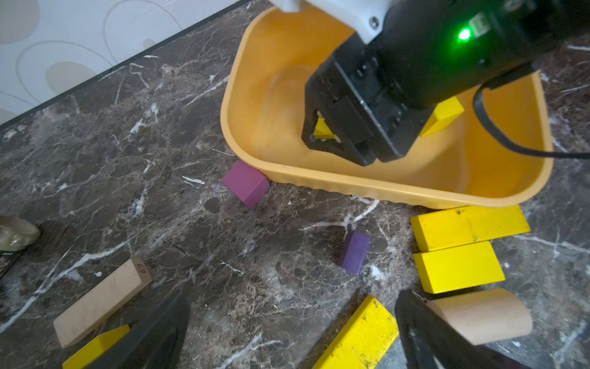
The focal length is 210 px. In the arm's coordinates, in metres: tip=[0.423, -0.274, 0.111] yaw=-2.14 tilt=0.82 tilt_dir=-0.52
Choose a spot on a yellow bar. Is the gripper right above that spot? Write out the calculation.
Yellow bar: pixel (360, 335)
Where the gripper would land: (298, 282)
Error right in the picture ~ 0.049 m
Error up in the picture ~ -0.035 m
Picture right, in the arm's axes = (cos(yaw), sin(yaw)) = (cos(-2.14), sin(-2.14)) = (-0.539, -0.842)
Picture up, in the arm's axes = (-sin(yaw), cos(yaw)) = (0.842, -0.539)
Move = error right * picture right + error up * picture up = 0.049 * (-0.539, -0.842) + (-0.035) * (0.842, -0.539) = (-0.056, -0.022) m
New position = tip + move = (0.423, -0.274) + (-0.056, -0.022) = (0.367, -0.296) m
Length of the move = sqrt((-0.056)**2 + (-0.022)**2) = 0.060 m
Lined up (within 0.02 m)? 0.060 >= 0.02, so no
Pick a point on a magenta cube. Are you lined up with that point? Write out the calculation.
Magenta cube: pixel (245, 184)
Where the gripper would land: (298, 282)
Error right in the picture ~ -0.046 m
Error up in the picture ~ 0.077 m
Picture right, in the arm's axes = (cos(yaw), sin(yaw)) = (cos(-2.14), sin(-2.14)) = (-0.539, -0.842)
Picture up, in the arm's axes = (-sin(yaw), cos(yaw)) = (0.842, -0.539)
Move = error right * picture right + error up * picture up = -0.046 * (-0.539, -0.842) + 0.077 * (0.842, -0.539) = (0.090, -0.003) m
New position = tip + move = (0.423, -0.274) + (0.090, -0.003) = (0.513, -0.277) m
Length of the move = sqrt(0.090**2 + (-0.003)**2) = 0.090 m
Lined up (within 0.02 m)? 0.090 >= 0.02, so no
